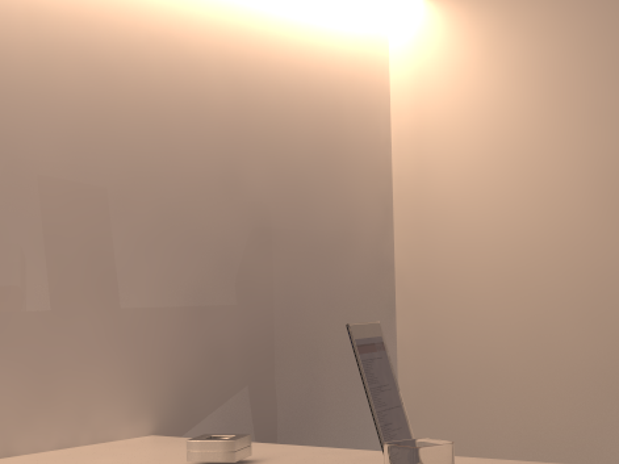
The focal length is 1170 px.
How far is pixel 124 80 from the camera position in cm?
338

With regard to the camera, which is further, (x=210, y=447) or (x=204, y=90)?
(x=204, y=90)

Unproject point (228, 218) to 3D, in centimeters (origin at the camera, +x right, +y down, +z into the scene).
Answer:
(-26, -4, 370)

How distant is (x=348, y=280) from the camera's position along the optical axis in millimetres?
4197

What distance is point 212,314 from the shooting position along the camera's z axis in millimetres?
3620

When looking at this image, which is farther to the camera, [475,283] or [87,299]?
[475,283]

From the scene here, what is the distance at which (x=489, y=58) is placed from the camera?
13.8 feet

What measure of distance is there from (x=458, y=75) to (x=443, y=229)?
0.57 m

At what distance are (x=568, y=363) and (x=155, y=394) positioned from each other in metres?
1.46

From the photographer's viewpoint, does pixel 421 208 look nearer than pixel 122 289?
No

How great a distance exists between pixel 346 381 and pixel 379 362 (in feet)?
5.92

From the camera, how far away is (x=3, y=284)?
301 centimetres

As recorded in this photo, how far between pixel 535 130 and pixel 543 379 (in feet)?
2.86

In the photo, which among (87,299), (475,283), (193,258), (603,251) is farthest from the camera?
(475,283)

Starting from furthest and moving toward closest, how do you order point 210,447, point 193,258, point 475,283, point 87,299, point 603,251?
point 475,283, point 603,251, point 193,258, point 87,299, point 210,447

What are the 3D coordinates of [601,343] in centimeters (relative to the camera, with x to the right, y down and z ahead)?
(99, 38, 391)

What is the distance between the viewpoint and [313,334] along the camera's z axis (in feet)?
13.2

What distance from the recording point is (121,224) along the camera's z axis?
3.34 metres

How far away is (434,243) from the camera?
433 centimetres

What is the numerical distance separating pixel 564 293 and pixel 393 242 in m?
0.73

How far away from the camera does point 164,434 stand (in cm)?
343

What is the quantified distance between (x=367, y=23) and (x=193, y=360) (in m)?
1.55

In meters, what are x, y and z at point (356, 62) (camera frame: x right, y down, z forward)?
(0.18, -0.63, 4.31)
